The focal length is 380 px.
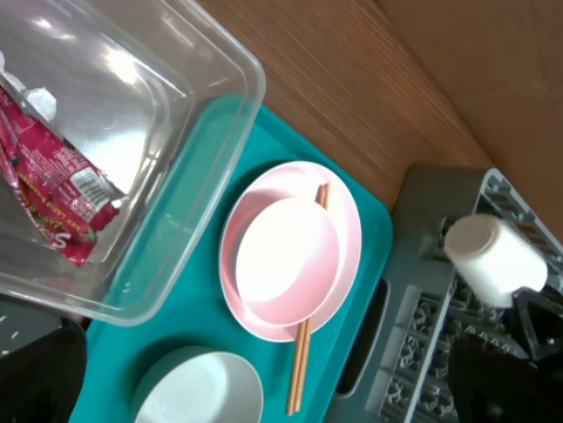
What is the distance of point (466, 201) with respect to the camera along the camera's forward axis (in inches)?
18.11

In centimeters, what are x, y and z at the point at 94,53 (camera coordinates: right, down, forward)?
(-14.0, -11.8, 28.0)

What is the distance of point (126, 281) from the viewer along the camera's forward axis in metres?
0.30

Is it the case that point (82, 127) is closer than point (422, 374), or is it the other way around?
point (82, 127)

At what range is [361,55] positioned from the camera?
456mm

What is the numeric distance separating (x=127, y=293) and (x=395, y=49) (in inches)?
16.86

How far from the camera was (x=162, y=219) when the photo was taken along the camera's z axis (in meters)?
0.30

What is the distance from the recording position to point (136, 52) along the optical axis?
0.960ft

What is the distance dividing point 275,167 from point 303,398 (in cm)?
27.8

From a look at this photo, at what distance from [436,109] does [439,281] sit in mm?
258

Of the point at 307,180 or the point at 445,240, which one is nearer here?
the point at 307,180

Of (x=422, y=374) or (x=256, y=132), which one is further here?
(x=422, y=374)

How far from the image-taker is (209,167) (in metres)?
0.25

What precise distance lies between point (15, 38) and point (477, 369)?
317mm

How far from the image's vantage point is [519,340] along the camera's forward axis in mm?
404

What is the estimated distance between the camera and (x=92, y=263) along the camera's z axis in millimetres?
290

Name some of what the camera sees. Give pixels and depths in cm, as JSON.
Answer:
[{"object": "red wrapper", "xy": [40, 170], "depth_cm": 24.1}]

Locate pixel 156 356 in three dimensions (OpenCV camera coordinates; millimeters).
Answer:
(-111, 128, 333)
